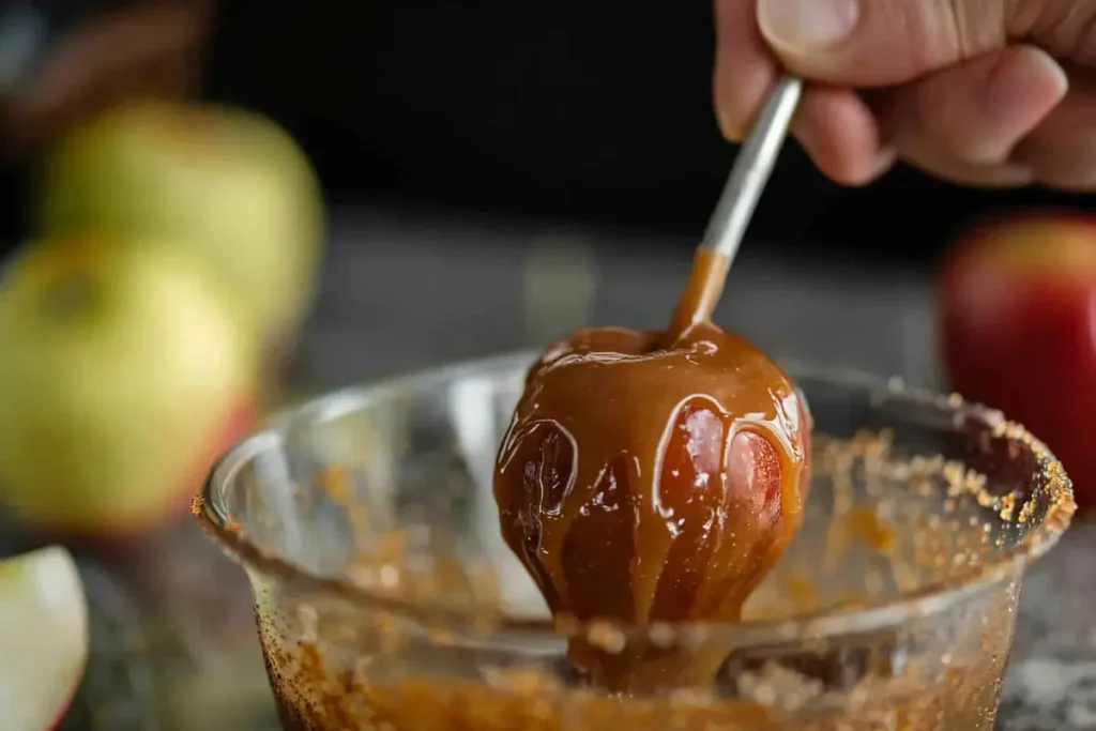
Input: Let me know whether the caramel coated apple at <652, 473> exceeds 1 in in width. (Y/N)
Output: Y
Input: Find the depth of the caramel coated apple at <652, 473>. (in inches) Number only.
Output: 13.5
